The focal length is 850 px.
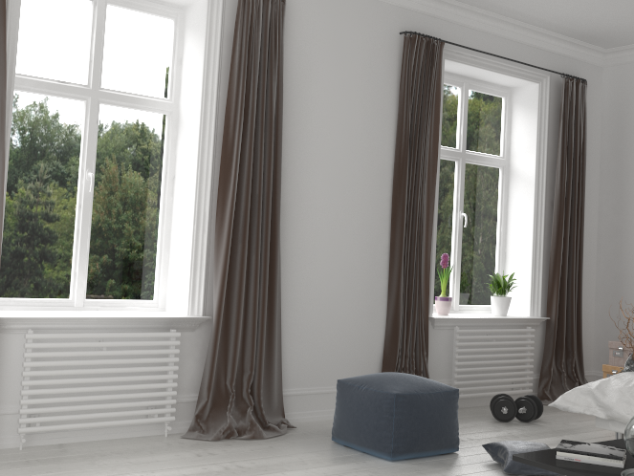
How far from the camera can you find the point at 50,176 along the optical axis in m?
4.88

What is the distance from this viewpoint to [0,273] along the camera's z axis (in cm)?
473

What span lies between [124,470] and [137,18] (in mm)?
2701

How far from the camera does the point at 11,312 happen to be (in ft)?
15.1

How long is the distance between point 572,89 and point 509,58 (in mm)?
803

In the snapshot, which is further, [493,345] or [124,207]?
[493,345]

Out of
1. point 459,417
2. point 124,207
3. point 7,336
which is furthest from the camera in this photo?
point 459,417

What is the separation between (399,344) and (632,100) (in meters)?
3.16

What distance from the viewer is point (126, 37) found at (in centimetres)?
515

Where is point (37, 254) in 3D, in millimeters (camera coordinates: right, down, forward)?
(-1594, 95, 4849)

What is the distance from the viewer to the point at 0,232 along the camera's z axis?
4260 mm

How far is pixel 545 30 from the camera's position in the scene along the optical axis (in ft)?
22.5

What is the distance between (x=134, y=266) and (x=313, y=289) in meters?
1.17

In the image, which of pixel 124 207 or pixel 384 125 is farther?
pixel 384 125

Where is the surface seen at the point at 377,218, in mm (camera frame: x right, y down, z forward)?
(421, -138, 5921)

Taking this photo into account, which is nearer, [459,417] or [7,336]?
[7,336]

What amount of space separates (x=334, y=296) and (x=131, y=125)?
174 centimetres

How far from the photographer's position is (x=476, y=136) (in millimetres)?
7040

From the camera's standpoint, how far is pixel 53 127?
4.89 meters

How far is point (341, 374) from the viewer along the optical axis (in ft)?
18.9

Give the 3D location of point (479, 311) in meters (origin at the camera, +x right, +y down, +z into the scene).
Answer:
(1.34, 0.60, 7.04)

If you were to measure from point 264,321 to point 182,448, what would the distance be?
2.99 feet

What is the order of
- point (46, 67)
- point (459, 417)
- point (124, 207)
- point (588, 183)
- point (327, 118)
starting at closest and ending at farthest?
point (46, 67) → point (124, 207) → point (327, 118) → point (459, 417) → point (588, 183)
